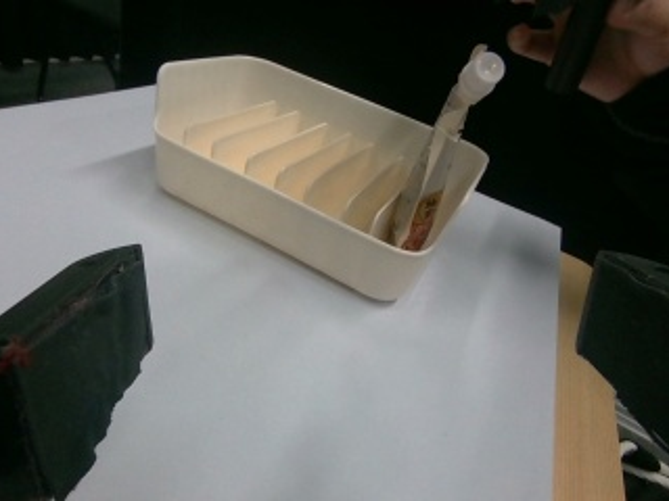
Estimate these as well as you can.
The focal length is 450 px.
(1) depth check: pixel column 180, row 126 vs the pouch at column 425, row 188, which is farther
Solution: Pixel column 180, row 126.
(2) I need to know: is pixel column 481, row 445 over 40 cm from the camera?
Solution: No.
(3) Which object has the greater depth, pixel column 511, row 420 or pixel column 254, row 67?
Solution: Pixel column 254, row 67.
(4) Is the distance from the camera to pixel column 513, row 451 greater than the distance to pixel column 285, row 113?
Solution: No.
